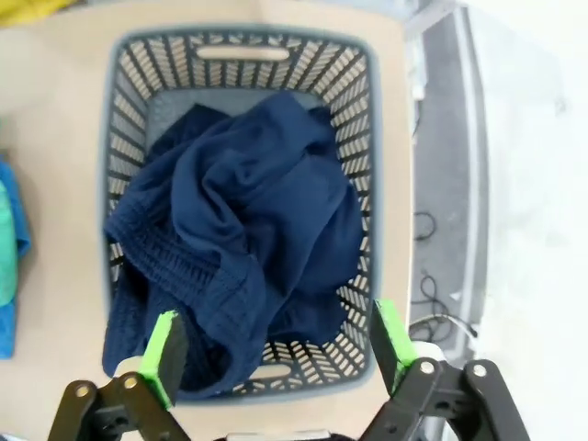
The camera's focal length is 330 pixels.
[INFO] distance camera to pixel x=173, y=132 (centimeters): 32.2
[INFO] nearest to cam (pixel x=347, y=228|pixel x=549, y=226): pixel x=347, y=228
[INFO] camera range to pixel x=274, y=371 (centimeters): 38.5
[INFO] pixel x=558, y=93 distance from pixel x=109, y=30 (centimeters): 144.7
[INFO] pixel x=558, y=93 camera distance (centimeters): 93.9
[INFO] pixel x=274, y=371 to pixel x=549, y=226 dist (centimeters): 124.8
